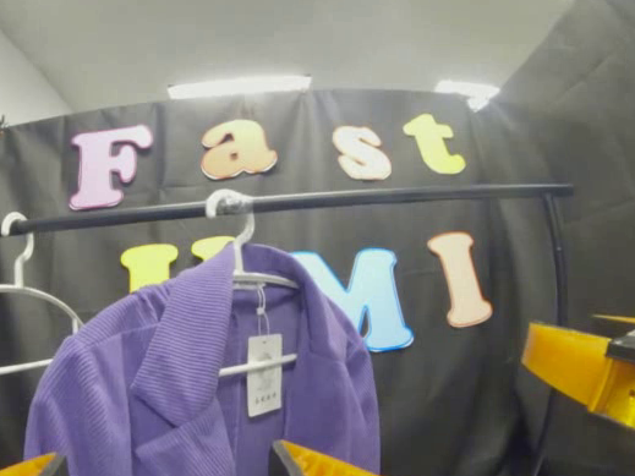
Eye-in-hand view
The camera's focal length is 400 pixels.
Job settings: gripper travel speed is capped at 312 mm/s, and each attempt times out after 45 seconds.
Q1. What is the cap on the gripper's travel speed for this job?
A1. 312 mm/s

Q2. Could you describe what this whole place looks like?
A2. A purple ribbed garment with a paper tag hangs on a white hanger from a dark rail, with an empty white hanger to the left. Behind it is a black cloth backdrop decorated with big colorful letters, under bright ceiling lights. Orange gripper parts show along the bottom edge, and another orange and black piece is at the right.

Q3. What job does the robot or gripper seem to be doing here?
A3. Probably hanging up or taking down clothing.

Q4. Which is nearer to the camera, would you say: the rail located at 352,198 or the purple shirt located at 157,421?
A4. The purple shirt

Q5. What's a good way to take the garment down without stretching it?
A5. Lift it by the hanger's hook.

